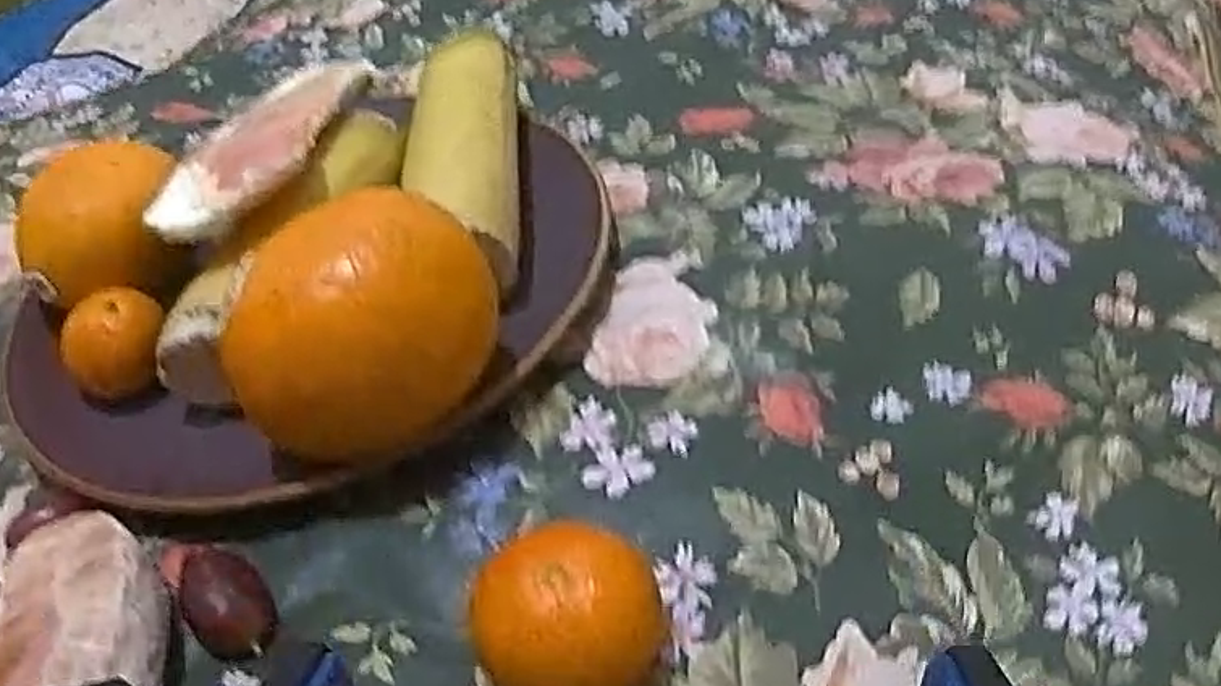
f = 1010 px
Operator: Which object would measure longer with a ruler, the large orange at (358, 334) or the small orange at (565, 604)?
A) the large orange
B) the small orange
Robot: A) the large orange
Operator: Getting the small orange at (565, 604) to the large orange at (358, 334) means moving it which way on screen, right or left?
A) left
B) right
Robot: A) left
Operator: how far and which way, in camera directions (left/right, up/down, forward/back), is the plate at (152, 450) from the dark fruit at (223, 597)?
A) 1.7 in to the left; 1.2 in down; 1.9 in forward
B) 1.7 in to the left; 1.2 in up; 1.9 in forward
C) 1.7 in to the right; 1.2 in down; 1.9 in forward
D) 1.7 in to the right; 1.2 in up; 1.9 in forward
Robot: B) 1.7 in to the left; 1.2 in up; 1.9 in forward
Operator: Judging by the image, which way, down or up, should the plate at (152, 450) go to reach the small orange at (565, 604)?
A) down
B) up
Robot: A) down
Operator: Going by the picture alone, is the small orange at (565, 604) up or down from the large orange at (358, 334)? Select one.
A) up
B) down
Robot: B) down
